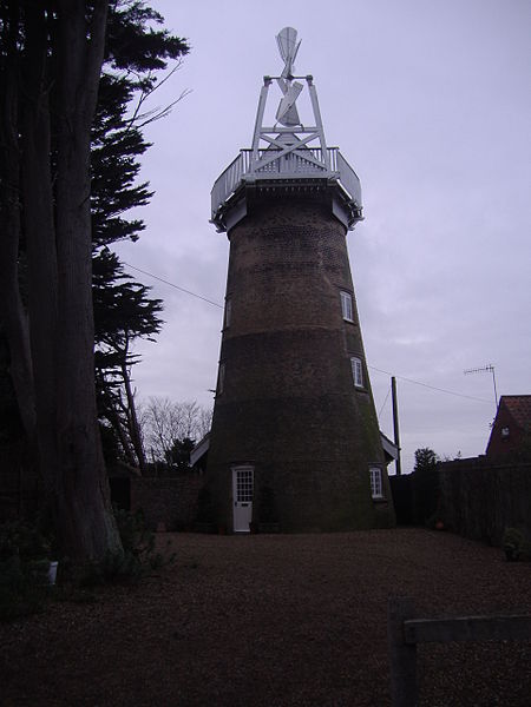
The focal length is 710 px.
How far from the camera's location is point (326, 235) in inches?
997

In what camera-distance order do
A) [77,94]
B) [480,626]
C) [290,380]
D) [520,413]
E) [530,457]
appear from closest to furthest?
1. [480,626]
2. [77,94]
3. [530,457]
4. [290,380]
5. [520,413]

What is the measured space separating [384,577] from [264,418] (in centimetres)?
1200

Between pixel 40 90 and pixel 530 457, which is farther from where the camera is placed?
pixel 530 457

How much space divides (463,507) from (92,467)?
13.4 metres

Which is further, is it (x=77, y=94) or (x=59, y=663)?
(x=77, y=94)

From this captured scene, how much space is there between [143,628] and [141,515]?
5.72m

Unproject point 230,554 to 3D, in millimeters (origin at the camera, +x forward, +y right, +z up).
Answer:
(15602, -765, -4419)

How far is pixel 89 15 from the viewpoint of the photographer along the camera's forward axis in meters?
13.5

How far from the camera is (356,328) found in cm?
2583

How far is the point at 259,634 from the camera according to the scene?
26.2 ft

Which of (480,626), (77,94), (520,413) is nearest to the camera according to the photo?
(480,626)

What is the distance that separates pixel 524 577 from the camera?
12.1m

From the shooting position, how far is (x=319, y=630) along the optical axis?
26.5 ft

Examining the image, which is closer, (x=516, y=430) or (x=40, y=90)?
(x=40, y=90)

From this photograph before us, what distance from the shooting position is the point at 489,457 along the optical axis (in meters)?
18.6

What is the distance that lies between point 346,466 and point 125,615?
14909 mm

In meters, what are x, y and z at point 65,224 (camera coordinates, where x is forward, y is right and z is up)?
(11.98, -3.37, 2.18)

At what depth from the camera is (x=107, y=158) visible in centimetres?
1650

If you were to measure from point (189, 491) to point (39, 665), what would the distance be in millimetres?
19153

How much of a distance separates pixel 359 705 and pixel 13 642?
4007 mm

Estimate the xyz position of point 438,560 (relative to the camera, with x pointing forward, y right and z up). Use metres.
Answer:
(14.64, 3.56, -4.27)

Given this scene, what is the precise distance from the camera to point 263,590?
412 inches
